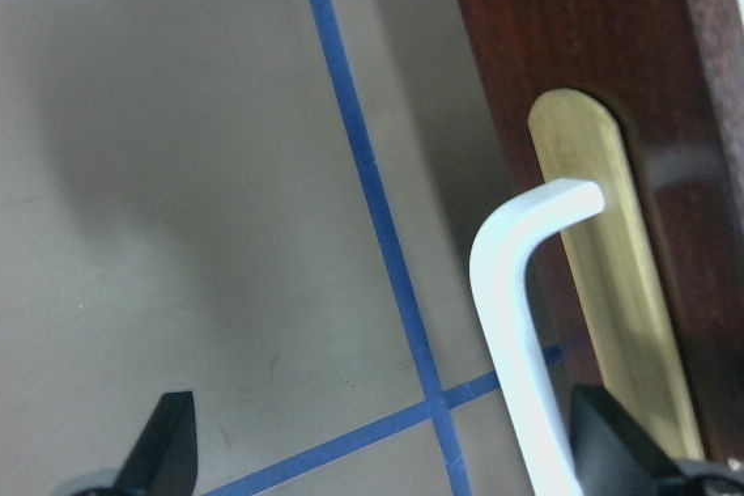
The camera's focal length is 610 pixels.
Q: How far must the end effector travel sideways and vertically to aim directly at the white handle at [509, 301]? Use m. Roughly is fine. Just the number. Positive means right and up.
A: (+0.03, +0.03)
Q: Tell me how far into the scene the white handle at [509, 301] sits, measured from the camera. Use m. Roughly is fine. Just the number.
A: 0.16
